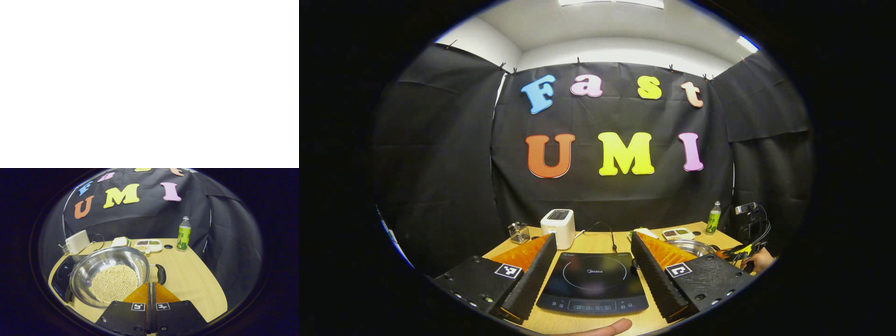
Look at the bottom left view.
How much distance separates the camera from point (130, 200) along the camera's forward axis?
19.86 inches

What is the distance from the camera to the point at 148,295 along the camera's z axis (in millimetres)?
94

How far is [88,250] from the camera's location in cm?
44.3

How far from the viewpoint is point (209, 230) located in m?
0.575

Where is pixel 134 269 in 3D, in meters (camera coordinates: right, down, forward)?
(-0.054, 0.063, 0.250)

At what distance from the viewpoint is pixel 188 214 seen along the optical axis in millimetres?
556

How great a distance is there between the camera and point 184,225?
0.309 m

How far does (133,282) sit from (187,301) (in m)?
0.173

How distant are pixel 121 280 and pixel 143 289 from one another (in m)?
0.131

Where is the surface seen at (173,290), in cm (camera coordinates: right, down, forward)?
(6.8, 12.6, 19.1)

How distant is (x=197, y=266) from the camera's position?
0.892 feet

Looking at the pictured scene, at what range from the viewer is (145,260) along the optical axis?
212 millimetres

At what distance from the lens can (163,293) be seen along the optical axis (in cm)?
9.8

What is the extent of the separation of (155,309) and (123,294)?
0.478 feet

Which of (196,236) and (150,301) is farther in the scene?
(196,236)

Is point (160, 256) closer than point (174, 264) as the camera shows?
No

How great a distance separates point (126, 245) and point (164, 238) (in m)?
0.305

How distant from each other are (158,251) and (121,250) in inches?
7.58

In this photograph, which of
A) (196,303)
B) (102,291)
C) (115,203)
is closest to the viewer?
(196,303)

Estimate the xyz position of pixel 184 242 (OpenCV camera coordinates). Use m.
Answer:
(0.173, -0.066, 0.348)

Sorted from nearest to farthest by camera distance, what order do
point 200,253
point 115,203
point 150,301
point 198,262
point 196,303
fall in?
point 150,301 → point 196,303 → point 198,262 → point 115,203 → point 200,253

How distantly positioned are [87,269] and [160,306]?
0.970 ft

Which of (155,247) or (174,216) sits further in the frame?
(174,216)
